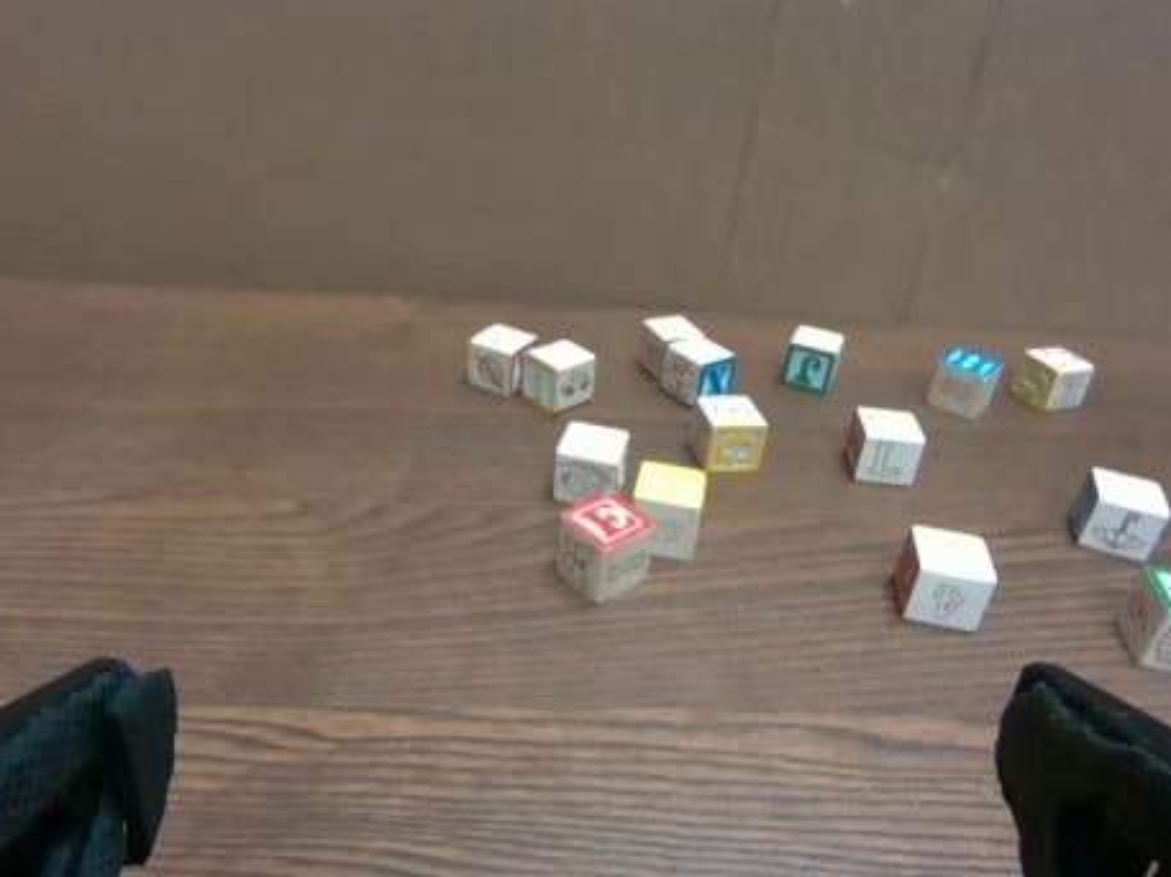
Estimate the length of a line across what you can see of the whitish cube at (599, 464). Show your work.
Actual span: about 3.1 cm
Endpoints: (557, 460), (624, 467)
Apparent span = sqrt((624 - 557)^2 + (467 - 460)^2) = 67 px
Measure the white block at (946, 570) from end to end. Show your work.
Actual span: about 3.9 cm
Endpoints: (937, 623), (954, 532)
Apparent span = sqrt((954 - 937)^2 + (623 - 532)^2) = 93 px
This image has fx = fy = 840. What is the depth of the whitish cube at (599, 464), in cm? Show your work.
Depth = focal length * actual span / apparent span = 840 * 3.1 / 67 = 38.9 cm
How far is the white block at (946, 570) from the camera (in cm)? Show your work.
Depth = focal length * actual span / apparent span = 840 * 3.9 / 93 = 35.2 cm
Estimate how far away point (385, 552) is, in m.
0.368
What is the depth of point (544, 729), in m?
0.292
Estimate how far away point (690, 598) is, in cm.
35.7
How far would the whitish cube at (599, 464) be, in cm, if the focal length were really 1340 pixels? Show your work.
Depth = focal length * actual span / apparent span = 1340 * 3.1 / 67 = 62.0 cm
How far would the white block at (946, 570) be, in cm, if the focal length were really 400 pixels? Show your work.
Depth = focal length * actual span / apparent span = 400 * 3.9 / 93 = 16.8 cm
